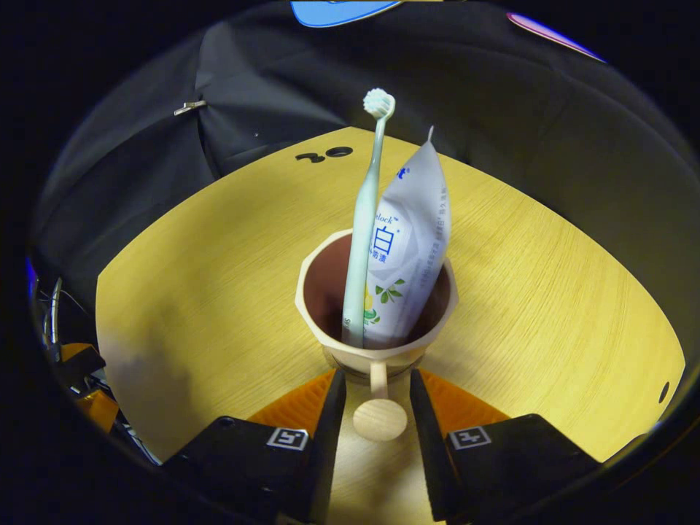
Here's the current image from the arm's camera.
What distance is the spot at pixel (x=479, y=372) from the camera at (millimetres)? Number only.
146
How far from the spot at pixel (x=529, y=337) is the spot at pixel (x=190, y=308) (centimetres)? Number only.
35.1
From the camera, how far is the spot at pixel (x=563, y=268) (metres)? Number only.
0.186
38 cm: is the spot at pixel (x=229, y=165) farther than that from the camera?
yes
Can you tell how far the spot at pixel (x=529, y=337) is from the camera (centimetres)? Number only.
15.4
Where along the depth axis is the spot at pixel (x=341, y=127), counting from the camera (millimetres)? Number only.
494
